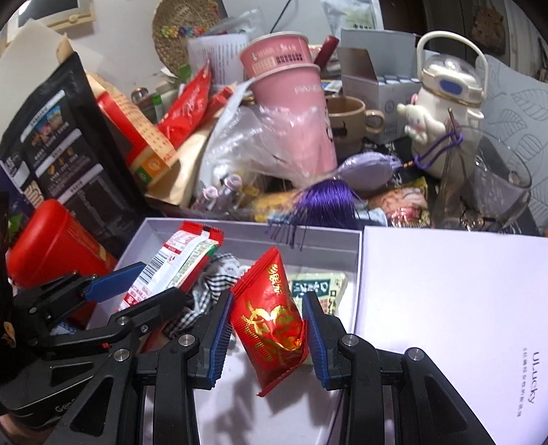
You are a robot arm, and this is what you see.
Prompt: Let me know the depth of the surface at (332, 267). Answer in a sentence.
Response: The camera is separated from the surface at (332, 267) by 18.2 cm.

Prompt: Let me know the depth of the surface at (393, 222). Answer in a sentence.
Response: The camera is separated from the surface at (393, 222) by 17.1 cm.

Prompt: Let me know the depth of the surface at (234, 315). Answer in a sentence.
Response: The camera is separated from the surface at (234, 315) by 10.2 cm.

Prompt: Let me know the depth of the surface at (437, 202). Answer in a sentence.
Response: The camera is separated from the surface at (437, 202) by 17.3 cm.

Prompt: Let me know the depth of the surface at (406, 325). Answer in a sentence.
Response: The camera is separated from the surface at (406, 325) by 9.7 cm.

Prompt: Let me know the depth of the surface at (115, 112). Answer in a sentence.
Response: The camera is separated from the surface at (115, 112) by 16.2 cm.

